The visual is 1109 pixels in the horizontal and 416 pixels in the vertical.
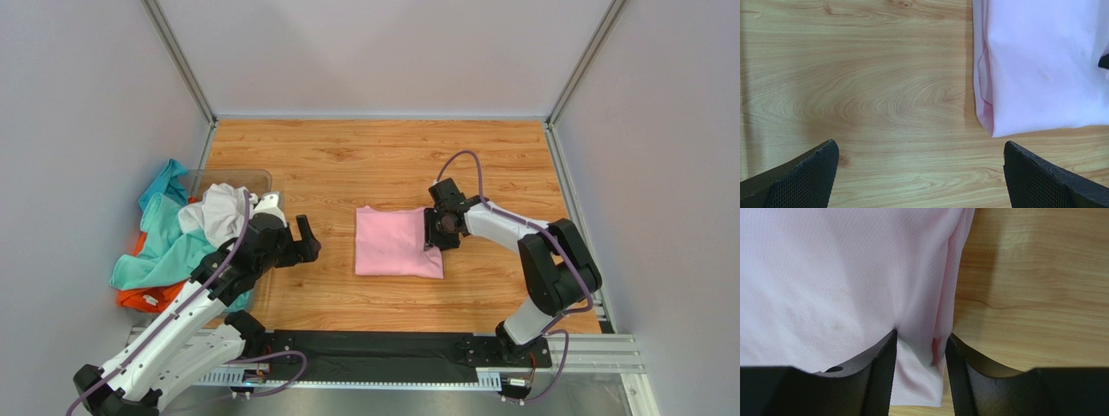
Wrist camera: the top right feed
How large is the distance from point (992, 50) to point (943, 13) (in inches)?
2.54

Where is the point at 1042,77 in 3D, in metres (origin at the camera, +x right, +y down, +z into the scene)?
(0.133, -0.030, 0.326)

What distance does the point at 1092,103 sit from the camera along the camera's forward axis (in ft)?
1.150

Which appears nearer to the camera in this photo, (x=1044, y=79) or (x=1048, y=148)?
(x=1044, y=79)

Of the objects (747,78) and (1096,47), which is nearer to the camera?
(747,78)

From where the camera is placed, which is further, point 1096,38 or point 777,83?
point 1096,38

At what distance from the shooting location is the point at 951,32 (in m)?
0.311

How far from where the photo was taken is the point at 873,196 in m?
0.289

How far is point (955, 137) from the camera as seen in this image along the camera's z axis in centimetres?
31.9

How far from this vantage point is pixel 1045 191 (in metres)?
0.098

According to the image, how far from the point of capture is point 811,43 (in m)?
0.262

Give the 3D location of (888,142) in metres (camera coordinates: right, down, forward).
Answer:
(-0.036, 0.039, 0.292)

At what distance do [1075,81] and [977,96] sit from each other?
4.91 inches

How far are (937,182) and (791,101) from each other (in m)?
0.171

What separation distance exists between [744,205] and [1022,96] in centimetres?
28.7

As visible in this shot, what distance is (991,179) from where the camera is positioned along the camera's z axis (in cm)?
33.9

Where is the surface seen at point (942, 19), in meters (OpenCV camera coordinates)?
(0.018, -0.089, 0.306)

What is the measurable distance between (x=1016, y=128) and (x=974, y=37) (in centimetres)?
10.9

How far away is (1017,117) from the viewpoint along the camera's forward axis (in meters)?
0.305

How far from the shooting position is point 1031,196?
110mm

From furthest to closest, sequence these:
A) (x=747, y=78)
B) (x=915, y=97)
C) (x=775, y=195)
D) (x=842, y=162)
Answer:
1. (x=915, y=97)
2. (x=842, y=162)
3. (x=747, y=78)
4. (x=775, y=195)

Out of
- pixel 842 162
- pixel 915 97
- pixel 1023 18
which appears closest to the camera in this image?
pixel 842 162

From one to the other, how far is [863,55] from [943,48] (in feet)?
0.280
